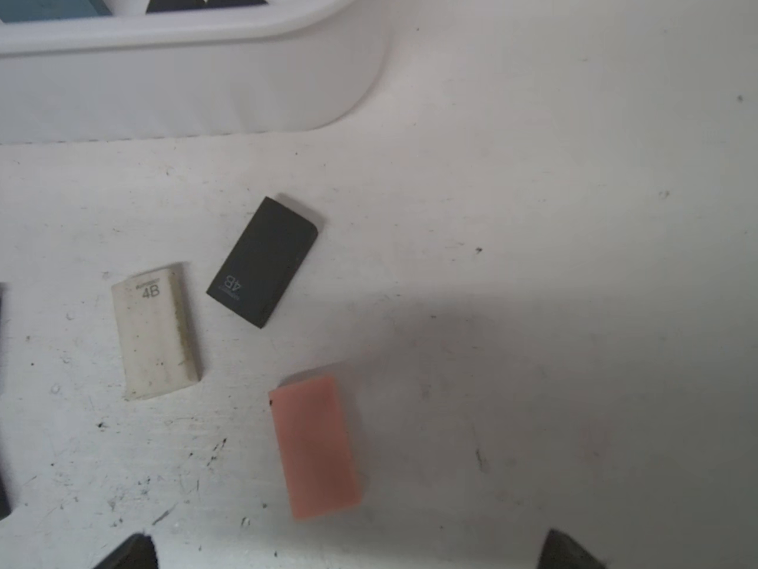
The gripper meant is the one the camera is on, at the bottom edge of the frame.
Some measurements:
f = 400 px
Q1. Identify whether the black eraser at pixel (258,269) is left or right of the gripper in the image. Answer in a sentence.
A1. To center on the black eraser at pixel (258,269), the arm must translate left.

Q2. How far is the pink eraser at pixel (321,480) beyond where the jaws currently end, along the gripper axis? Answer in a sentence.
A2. Depth-wise, along the approach, the pink eraser at pixel (321,480) lies in front of the fingers by 4.2 cm.

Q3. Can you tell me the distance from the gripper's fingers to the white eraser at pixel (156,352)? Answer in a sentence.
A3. The gap from the gripper tips to the white eraser at pixel (156,352) is around 10.4 cm.

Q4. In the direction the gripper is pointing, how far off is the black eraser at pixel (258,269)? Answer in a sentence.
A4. Depth-wise, along the approach, the black eraser at pixel (258,269) lies in front of the fingers by 8.8 cm.

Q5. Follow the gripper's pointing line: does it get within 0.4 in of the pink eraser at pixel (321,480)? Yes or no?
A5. no

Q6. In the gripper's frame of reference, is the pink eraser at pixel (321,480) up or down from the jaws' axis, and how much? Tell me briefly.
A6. Move the gripper 2.1 cm down.

